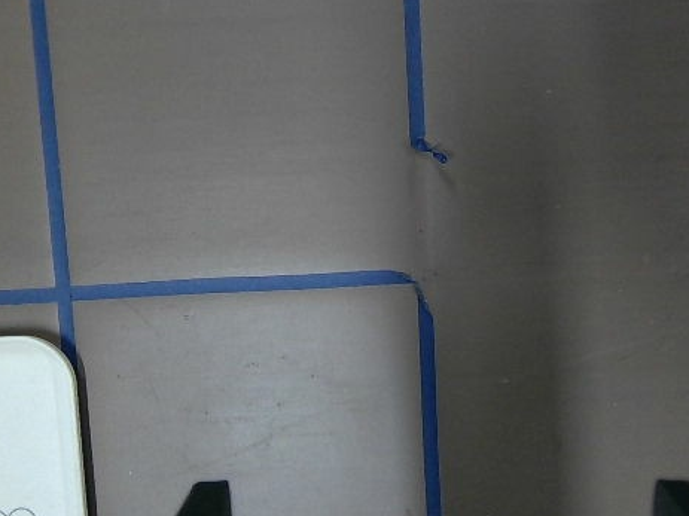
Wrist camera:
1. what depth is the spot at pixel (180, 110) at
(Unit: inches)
17.9 inches
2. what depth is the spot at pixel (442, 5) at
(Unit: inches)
17.1 inches
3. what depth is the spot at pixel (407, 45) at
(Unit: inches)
17.3 inches
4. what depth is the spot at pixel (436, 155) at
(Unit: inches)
17.3 inches
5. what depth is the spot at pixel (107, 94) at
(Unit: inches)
18.0 inches
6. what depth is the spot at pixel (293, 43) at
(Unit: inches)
17.5 inches
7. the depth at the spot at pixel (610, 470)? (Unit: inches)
18.1 inches
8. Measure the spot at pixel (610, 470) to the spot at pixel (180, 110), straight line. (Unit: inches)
14.7 inches
